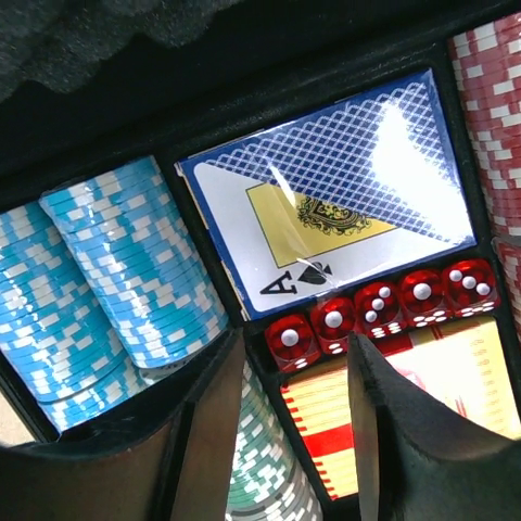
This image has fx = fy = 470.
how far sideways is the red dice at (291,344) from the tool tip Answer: 3 mm to the left
